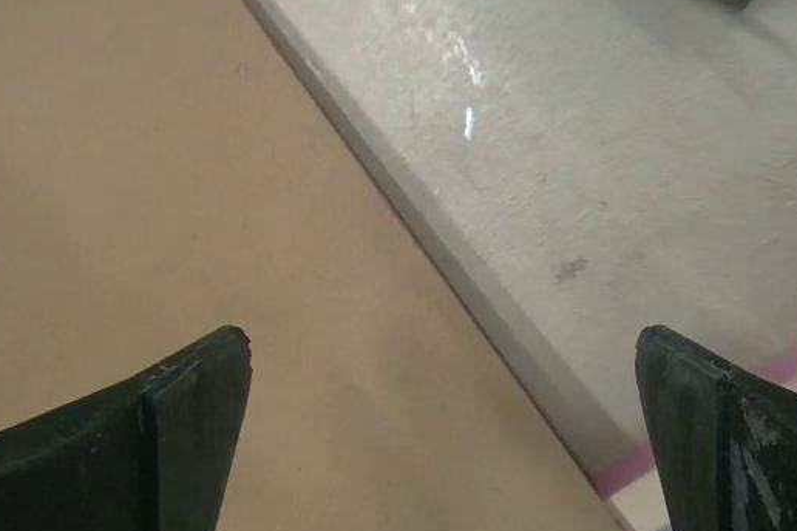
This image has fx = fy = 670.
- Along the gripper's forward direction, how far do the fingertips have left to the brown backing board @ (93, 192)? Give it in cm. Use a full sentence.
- Depth-wise, along the approach, the brown backing board @ (93, 192) lies in front of the fingers by 8.5 cm.
